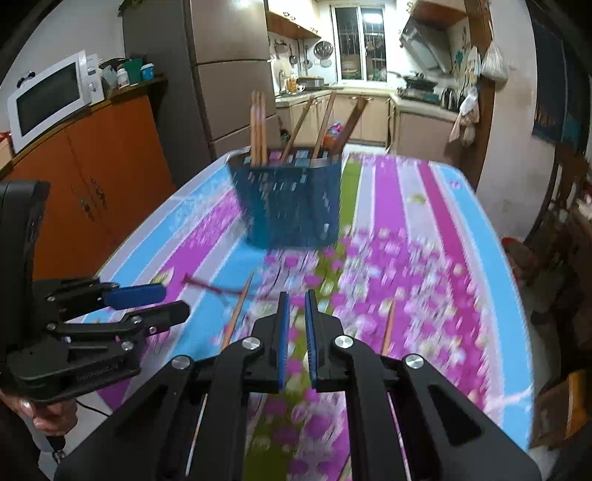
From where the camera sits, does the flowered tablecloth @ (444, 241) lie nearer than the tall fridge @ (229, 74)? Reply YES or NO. YES
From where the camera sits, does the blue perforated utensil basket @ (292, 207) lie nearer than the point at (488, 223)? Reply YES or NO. YES
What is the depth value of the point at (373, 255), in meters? 0.322 meters
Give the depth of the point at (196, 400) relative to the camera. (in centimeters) 6.0 centimeters
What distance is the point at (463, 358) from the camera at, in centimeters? 18.6 centimeters
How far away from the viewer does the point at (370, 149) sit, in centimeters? 272.0 centimeters
